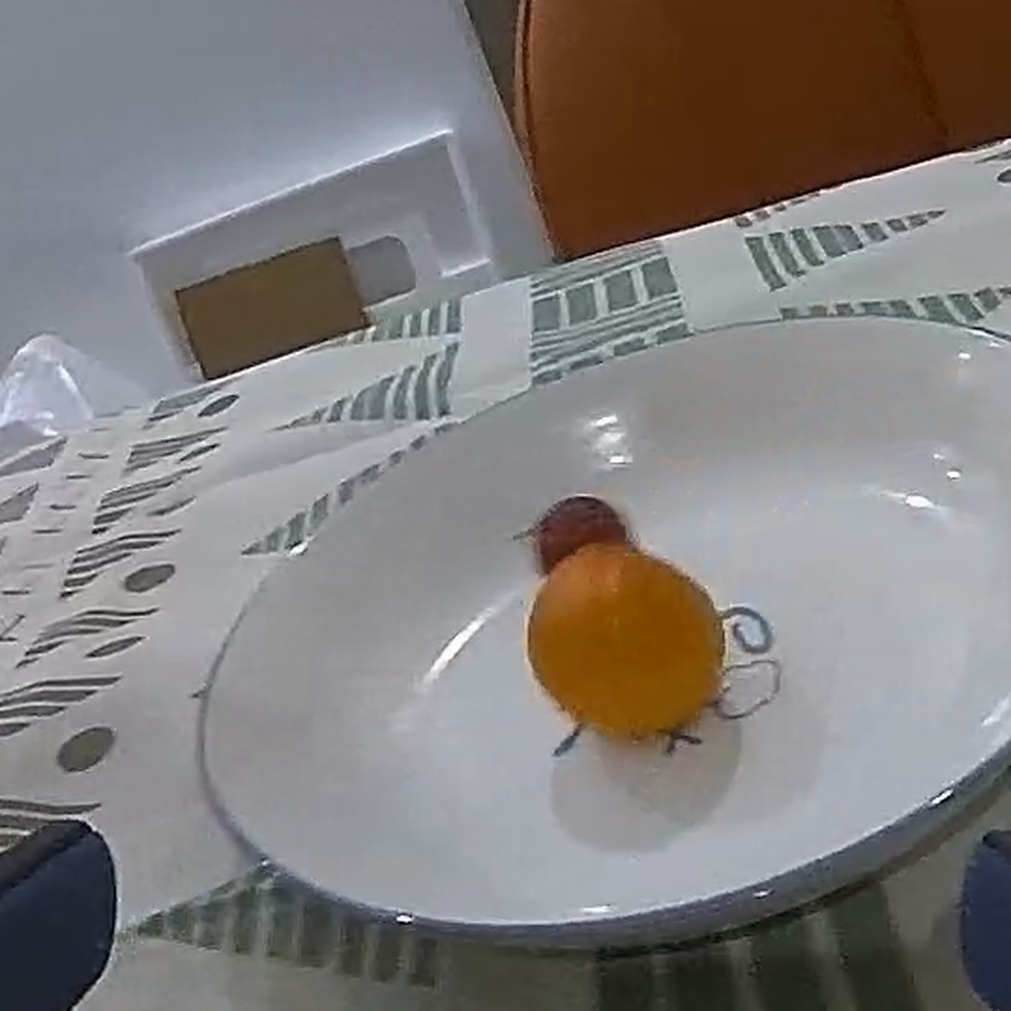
(1) 19 mm: is the orange fruit at [620, 639] wider than that?
Solution: Yes
(2) Estimate how far the orange fruit at [620, 639] lies from the plate at [959, 429] in the physical scene.
Solution: 100 mm
(3) Compute the depth of the plate at [959, 429] in camera coordinates.
Solution: 321 mm
